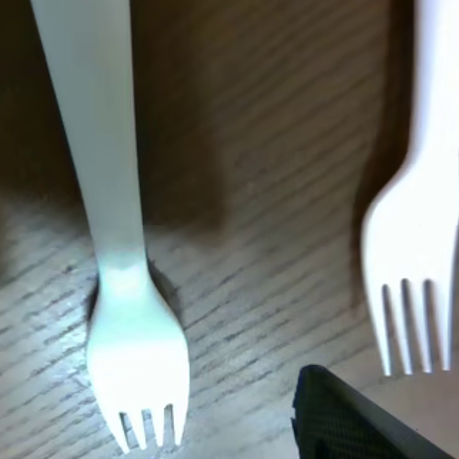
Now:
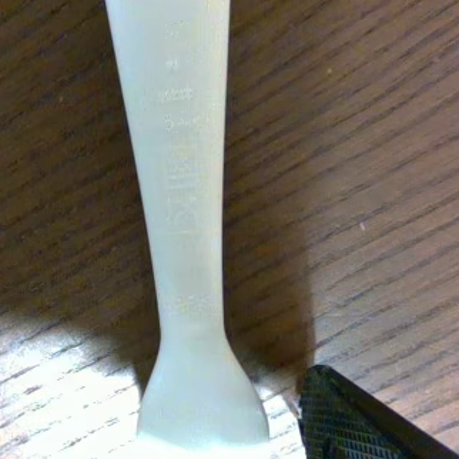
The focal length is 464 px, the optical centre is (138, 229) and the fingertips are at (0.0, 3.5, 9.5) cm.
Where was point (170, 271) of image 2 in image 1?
[102, 227]
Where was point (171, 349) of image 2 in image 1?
[108, 295]
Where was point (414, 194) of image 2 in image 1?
[288, 158]
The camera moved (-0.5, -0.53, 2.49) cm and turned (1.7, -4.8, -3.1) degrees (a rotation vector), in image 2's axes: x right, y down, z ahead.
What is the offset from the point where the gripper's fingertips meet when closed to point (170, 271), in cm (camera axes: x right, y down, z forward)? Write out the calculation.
In image 1: (102, 227)
Lens distortion: small
With the camera's turn undone = (102, 227) rotated by (-1.7, 4.8, 3.1) degrees = (141, 240)
Parallax in y = 240 - 271 = -31 px
Pixels from centre = 240 - 229 = 11 px
Depth = (focal length × move down - pixels from centre × move ahead) / parallax = (464 × (-0.53) - 11 × 2.49) / (-31) = (-245.92 - 27.39) / (-31) = -273.31 / (-31) = 8.8 cm
Right of the camera = (x - centre x) × depth / focal length = (170 - 138) × 8.8 / 464 = 0.6 cm
Down from the camera = (y - centre y) × depth / focal length = (271 - 229) × 8.8 / 464 = 0.8 cm
Offset = (right, down, depth) - fingertips = (0.6, 0.8, 8.8) - (0.0, 3.5, 9.5) = (0.6, -2.7, -0.7) cm
Between the fingers? no
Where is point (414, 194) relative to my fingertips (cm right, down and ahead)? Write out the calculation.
In image 1: (288, 158)
Lens distortion: small
With the camera's turn undone = (288, 158) rotated by (-1.7, 4.8, 3.1) degrees = (335, 180)
Parallax in x = 335 - 414 = -79 px
Pixels from centre = 335 - 138 = 197 px
Depth = (focal length × move right - pixels from centre × move ahead) / parallax = (464 × (-0.5) - 197 × 2.49) / (-79) = (-232 - 490.53) / (-79) = -722.53 / (-79) = 9.1 cm
Right of the camera = (x - centre x) × depth / focal length = (414 - 138) × 9.1 / 464 = 5.4 cm
Down from the camera = (y - centre y) × depth / focal length = (194 - 229) × 9.1 / 464 = -0.7 cm
Offset = (right, down, depth) - fingertips = (5.4, -0.7, 9.1) - (0.0, 3.5, 9.5) = (5.4, -4.2, -0.4) cm
Between the fingers? no
